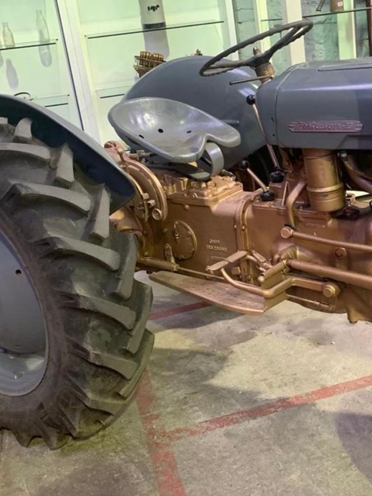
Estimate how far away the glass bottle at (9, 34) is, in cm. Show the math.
Edges: (4, 22), (10, 47)
Physical span ≈ 19.0 cm
Span in pixels = sqrt((10 - 4)^2 + (47 - 22)^2) = 26 px
Focal length ≈ 610 px
Depth = focal length * physical span / span in pixels = 610 * 19.0 / 26 = 445.8 cm
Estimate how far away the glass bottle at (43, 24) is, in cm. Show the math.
Edges: (39, 9), (45, 42)
Physical span ≈ 24.6 cm
Span in pixels = sqrt((45 - 39)^2 + (42 - 9)^2) = 34 px
Depth = focal length * physical span / span in pixels = 610 * 24.6 / 34 = 441.4 cm
